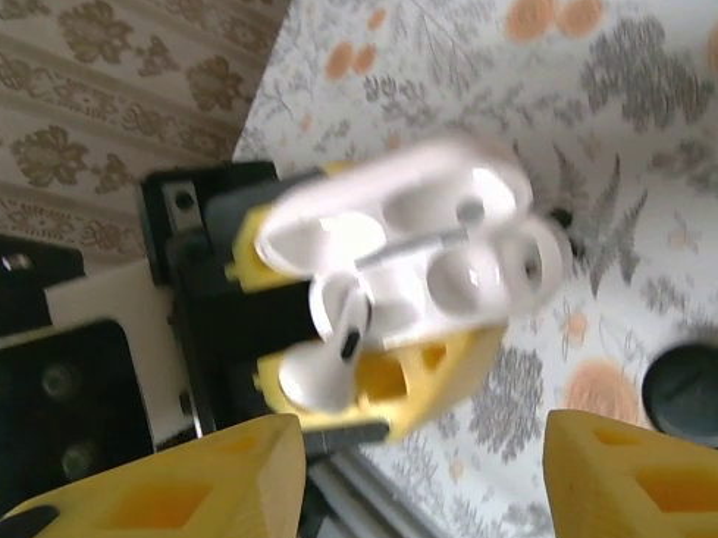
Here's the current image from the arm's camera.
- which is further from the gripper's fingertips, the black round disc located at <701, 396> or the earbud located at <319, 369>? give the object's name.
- The black round disc
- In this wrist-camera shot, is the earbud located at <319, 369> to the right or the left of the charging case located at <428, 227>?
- Left
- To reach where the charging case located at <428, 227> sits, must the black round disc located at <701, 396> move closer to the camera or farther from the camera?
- Closer
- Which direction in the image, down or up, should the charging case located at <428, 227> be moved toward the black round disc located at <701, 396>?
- Down
